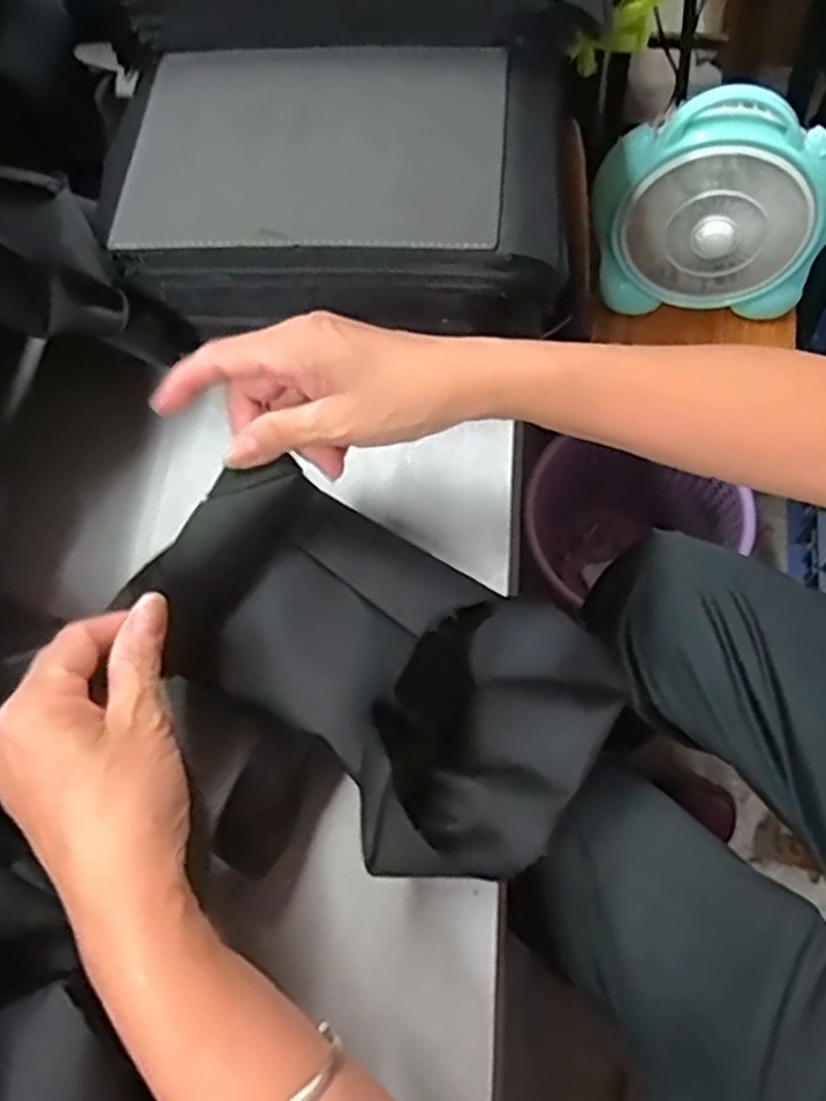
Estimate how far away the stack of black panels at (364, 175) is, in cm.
48.8
